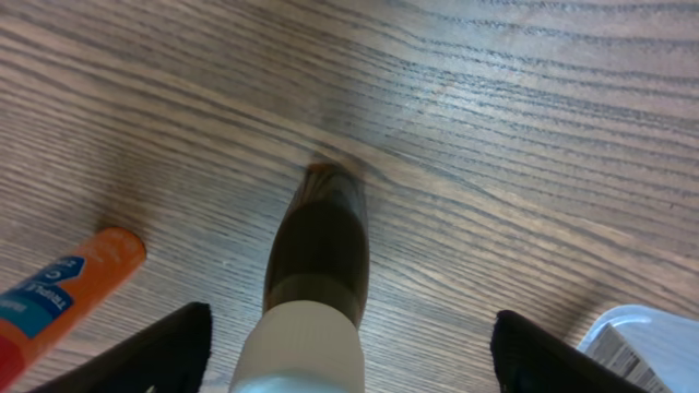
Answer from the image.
With only the camera's flash as light, would the orange Redoxon tube at pixel (47,304) receive less flash light than the bottle at pixel (301,356)?
(1) no
(2) yes
(2) yes
For the longest reach from an image edge to the orange Redoxon tube at pixel (47,304), should the arm enter from the left or right edge?
(1) left
(2) right
(2) right
Is the x-value of the bottle at pixel (301,356) larger than that of the orange Redoxon tube at pixel (47,304) in the image?
(1) no
(2) yes
(2) yes
Suppose a depth sensor read the orange Redoxon tube at pixel (47,304) as exactly as far away as the bottle at pixel (301,356), and the reading for the bottle at pixel (301,356) was accurate. Was the reading for the orange Redoxon tube at pixel (47,304) too low or too high?
(1) too low
(2) too high
(1) too low
